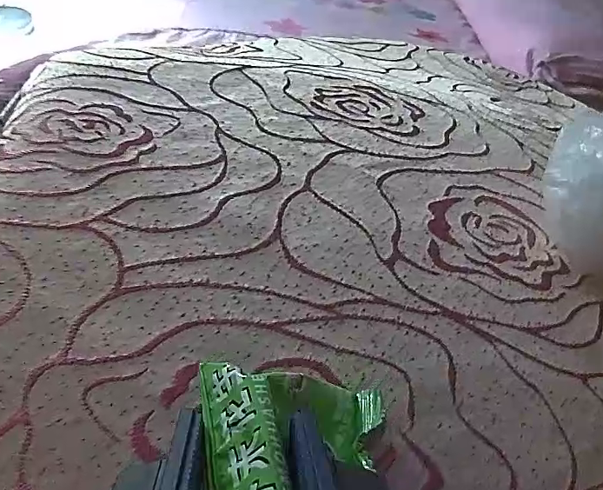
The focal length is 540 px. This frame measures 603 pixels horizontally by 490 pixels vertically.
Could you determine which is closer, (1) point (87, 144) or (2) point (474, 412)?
(2) point (474, 412)

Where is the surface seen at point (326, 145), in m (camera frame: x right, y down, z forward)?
(0.011, -0.045, 0.238)

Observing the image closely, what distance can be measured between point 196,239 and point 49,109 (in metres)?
0.102

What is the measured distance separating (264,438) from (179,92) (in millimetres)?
190

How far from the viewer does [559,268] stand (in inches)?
8.52

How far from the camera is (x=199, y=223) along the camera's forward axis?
0.609 ft

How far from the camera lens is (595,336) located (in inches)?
7.56

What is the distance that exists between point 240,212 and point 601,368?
150 mm

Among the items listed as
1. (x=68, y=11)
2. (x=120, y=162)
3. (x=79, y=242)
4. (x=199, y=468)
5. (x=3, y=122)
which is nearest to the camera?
(x=199, y=468)

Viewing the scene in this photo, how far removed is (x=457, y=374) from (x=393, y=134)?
0.443 feet

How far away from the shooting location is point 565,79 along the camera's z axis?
649 millimetres

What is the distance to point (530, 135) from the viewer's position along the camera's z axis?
11.92 inches

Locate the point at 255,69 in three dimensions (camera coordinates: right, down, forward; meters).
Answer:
(-0.023, -0.094, 0.278)

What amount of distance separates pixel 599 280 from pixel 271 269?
152 mm

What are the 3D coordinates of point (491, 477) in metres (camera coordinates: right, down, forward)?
(0.057, 0.066, 0.140)

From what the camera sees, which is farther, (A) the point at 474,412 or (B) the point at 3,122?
(B) the point at 3,122

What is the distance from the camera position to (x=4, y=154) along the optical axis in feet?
0.628

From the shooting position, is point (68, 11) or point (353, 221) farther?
point (68, 11)

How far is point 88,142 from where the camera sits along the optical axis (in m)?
0.205

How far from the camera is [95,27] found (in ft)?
2.137

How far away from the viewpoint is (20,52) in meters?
0.593

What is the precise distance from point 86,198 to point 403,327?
0.392ft

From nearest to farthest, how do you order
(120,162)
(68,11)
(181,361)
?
(181,361) < (120,162) < (68,11)
